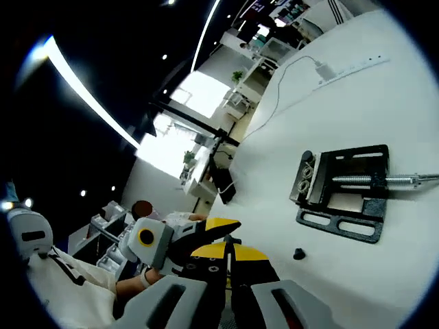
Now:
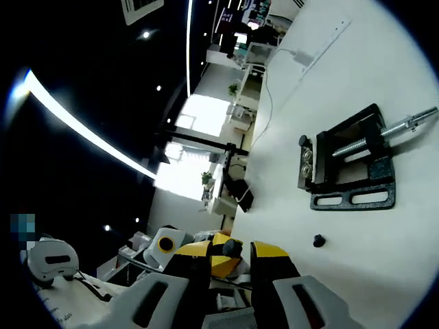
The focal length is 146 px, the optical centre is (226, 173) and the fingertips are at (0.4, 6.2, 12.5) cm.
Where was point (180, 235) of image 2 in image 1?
[160, 227]
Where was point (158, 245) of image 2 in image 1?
[138, 236]
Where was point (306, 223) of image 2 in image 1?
[289, 233]
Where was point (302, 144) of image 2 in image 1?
[305, 160]
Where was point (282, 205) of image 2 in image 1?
[265, 209]
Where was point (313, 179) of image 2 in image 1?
[308, 197]
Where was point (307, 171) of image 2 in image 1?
[304, 186]
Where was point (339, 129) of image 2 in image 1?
[343, 154]
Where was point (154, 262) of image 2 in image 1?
[133, 255]
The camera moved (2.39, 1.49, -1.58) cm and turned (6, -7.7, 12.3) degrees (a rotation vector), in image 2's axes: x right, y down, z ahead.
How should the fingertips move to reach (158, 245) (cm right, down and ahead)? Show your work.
In image 1: (138, 236)
Lens distortion: too large to triangulate
Depth ≈ 19.3 cm
Right of the camera ≈ -11.0 cm
Down from the camera ≈ 11.4 cm
From the fingertips = (right, down, depth) - fingertips = (-11.0, 11.4, 19.3) - (0.4, 6.2, 12.5) = (-11.4, 5.2, 6.8) cm
Between the fingers? no
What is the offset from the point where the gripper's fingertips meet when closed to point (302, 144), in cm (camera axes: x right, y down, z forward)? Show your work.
In image 1: (305, 160)
Lens distortion: large, but it mostly cancels out here
Corrected for the turn = (305, 160) rotated by (-6, 7.7, -12.3) degrees = (328, 155)
Parallax in x = 328 - 302 = 26 px
Pixels from centre = 328 - 226 = 102 px
Depth = (focal length × move right - pixels from centre × move ahead) / parallax = (146 × 2.39 - 102 × (-1.58)) / 26 = (348.94 - (-161.16)) / 26 = 510.1 / 26 = 19.6 cm
Right of the camera ≈ 11.3 cm
Down from the camera ≈ -4.3 cm
From the fingertips = (right, down, depth) - fingertips = (11.3, -4.3, 19.6) - (0.4, 6.2, 12.5) = (10.9, -10.5, 7.1) cm
Between the fingers? no
